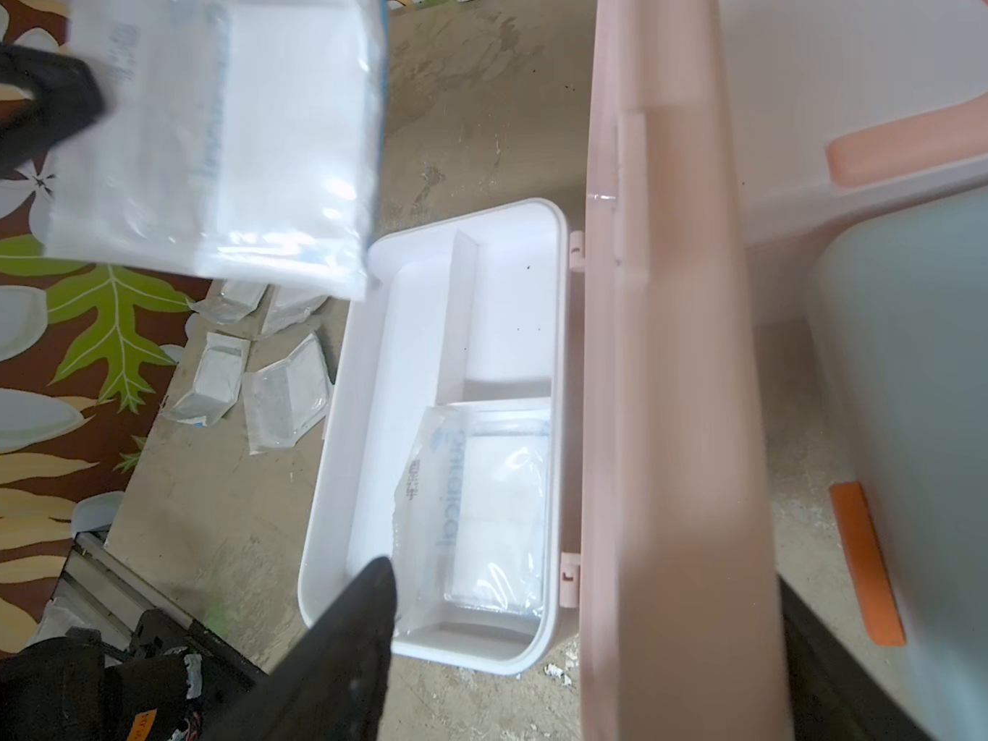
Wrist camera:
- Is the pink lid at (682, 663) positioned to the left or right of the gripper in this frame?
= right
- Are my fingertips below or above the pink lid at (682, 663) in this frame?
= above
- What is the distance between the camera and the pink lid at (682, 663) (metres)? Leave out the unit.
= 0.062
